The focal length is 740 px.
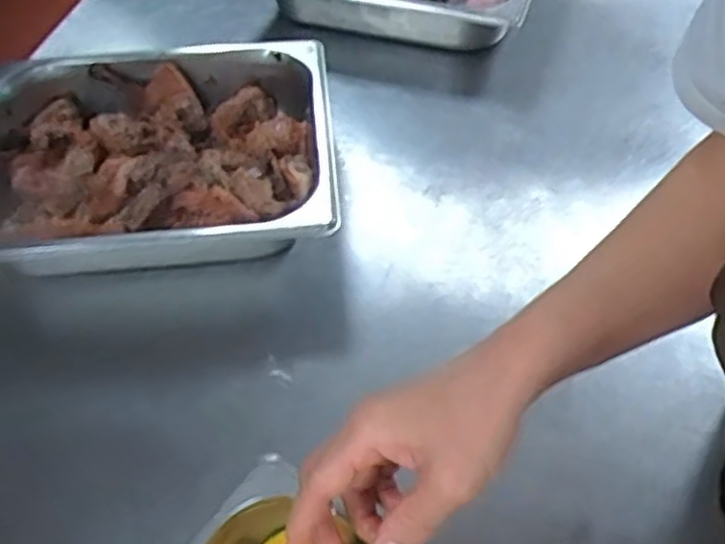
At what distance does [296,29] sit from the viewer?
86.9 centimetres

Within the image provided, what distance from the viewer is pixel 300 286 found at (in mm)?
621

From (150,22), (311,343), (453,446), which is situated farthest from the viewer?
(150,22)

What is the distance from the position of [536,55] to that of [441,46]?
106 mm

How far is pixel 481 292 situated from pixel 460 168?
0.149 meters

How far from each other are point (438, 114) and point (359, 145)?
0.099 metres

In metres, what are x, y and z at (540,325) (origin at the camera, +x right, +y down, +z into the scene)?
(0.088, 0.026, 0.368)

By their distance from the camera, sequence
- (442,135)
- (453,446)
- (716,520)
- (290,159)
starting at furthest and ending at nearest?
(442,135) → (290,159) → (716,520) → (453,446)

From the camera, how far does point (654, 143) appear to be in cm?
72.2

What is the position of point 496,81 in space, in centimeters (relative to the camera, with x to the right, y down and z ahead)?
(14.5, -20.5, 80.1)

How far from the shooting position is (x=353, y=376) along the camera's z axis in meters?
0.578

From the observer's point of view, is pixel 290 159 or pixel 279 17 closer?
pixel 290 159

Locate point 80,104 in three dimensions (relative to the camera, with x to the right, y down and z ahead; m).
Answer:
(-0.281, -0.167, 0.743)

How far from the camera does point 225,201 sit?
0.617 meters

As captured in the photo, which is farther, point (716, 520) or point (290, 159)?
point (290, 159)

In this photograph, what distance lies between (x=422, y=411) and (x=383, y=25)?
0.585 metres

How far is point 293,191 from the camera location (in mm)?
632

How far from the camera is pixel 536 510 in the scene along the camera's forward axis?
497 mm

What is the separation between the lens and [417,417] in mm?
355

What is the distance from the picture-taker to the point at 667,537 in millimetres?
483

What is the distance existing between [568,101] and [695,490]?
42.4cm

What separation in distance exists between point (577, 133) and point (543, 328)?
16.70 inches

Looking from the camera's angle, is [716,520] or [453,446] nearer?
[453,446]
